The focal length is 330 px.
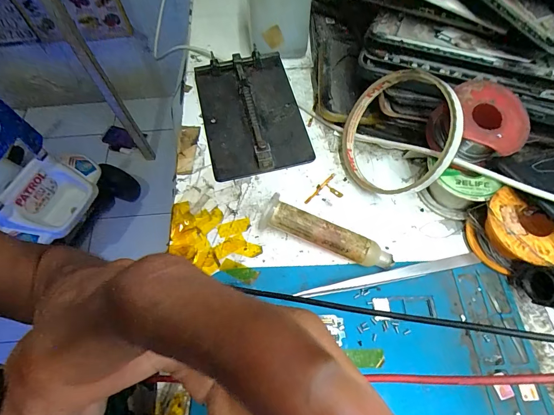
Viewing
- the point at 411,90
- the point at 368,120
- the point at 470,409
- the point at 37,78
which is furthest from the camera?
the point at 37,78

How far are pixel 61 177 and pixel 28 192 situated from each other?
94 mm

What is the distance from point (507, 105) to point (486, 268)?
105 millimetres

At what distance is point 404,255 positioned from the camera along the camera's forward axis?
22.5 centimetres

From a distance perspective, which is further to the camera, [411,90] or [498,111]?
[411,90]

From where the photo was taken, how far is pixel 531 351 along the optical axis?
0.640 feet

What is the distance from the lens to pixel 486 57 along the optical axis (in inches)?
8.38

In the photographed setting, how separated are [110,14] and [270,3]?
140.7cm

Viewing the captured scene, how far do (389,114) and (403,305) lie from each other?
0.132 metres

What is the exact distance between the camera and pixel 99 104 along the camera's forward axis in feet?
5.264

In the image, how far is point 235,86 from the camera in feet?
0.937

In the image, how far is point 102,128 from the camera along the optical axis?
1.565 m

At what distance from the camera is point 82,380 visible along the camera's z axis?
0.067m

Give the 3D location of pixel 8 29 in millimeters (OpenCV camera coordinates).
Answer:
(-1079, -716, 1326)

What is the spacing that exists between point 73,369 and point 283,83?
0.886 ft

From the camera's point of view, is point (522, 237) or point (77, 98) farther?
point (77, 98)

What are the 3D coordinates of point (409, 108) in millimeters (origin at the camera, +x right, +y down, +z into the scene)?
(94, -70, 234)

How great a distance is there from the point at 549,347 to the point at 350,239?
133mm

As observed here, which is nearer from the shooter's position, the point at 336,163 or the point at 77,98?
the point at 336,163

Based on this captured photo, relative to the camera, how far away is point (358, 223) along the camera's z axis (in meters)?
0.235

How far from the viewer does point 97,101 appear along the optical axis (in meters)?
1.616

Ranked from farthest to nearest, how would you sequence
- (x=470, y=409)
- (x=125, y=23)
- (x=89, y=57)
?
(x=125, y=23), (x=89, y=57), (x=470, y=409)

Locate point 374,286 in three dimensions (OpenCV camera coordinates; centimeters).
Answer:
(6.2, 5.0, 20.9)
